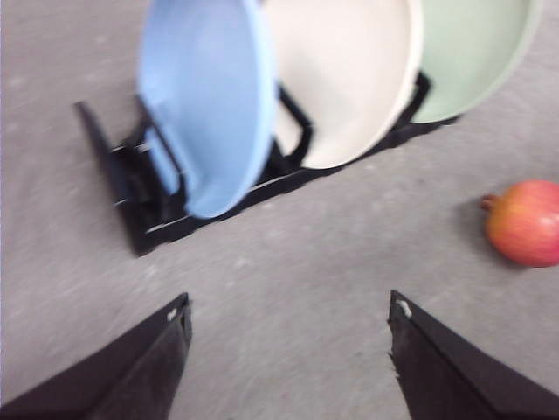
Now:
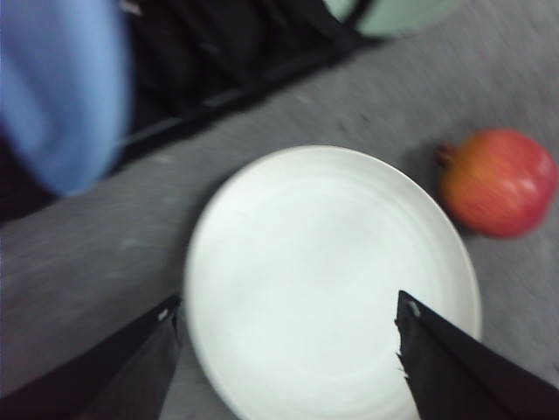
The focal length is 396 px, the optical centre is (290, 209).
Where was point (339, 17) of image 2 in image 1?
[397, 113]
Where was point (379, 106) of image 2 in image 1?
[432, 172]
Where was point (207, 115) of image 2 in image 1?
[300, 175]
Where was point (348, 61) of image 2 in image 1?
[405, 141]
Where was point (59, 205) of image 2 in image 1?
[197, 232]
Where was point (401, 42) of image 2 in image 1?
[447, 128]
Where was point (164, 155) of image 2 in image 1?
[268, 203]
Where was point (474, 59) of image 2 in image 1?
[511, 139]
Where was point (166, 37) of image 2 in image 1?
hidden
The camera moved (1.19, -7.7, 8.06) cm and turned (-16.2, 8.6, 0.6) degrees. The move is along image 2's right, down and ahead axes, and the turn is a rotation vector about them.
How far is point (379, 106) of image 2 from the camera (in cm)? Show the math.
In image 1: (432, 172)
Lens distortion: small
Corrected for the turn = (432, 172) rotated by (16.2, -8.6, -0.6) degrees = (374, 56)
Disparity in y = 56 - 106 = -50 px
Pixels from centre = 56 - 209 = -153 px
Depth = (focal length · move down - pixels from centre · move ahead) / disparity = (396 · (-7.7) - (-153) · 8.06) / (-50) = (-3049.2 - (-1233.18)) / (-50) = -1816.02 / (-50) = 36.3 cm
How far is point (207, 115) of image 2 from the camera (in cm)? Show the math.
In image 1: (300, 175)
Lens distortion: small
Corrected for the turn = (300, 175) rotated by (16.2, -8.6, -0.6) degrees = (238, 55)
Disparity in y = 55 - 115 = -60 px
Pixels from centre = 55 - 209 = -154 px
Depth = (focal length · move down - pixels from centre · move ahead) / disparity = (396 · (-7.7) - (-154) · 8.06) / (-60) = (-3049.2 - (-1241.24)) / (-60) = -1807.96 / (-60) = 30.1 cm
